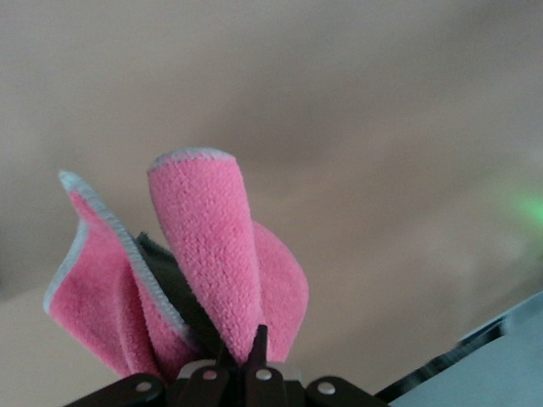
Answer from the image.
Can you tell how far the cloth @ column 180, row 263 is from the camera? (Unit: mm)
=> 140
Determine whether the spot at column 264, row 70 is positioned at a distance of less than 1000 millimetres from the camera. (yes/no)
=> yes
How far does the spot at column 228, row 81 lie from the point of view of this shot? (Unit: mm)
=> 393
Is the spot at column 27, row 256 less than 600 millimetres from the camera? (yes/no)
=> yes
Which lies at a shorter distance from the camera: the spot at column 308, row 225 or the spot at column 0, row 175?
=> spot at column 0, row 175
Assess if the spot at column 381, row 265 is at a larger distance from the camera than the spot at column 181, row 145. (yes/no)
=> yes
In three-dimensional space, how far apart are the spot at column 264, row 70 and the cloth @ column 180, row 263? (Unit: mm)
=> 309
